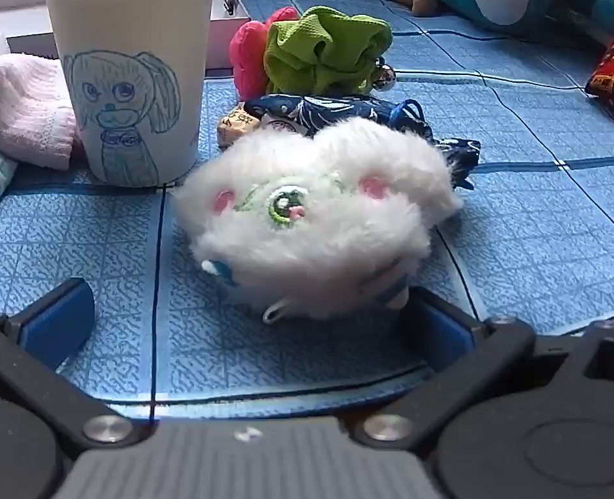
nearest pick (point column 293, row 106, point column 247, row 350) = point column 247, row 350
nearest pick (point column 168, row 165, point column 436, row 76) = point column 168, row 165
nearest pick (point column 39, row 378, point column 343, row 366) = point column 39, row 378
point column 202, row 238 z-depth = 14.7 centimetres
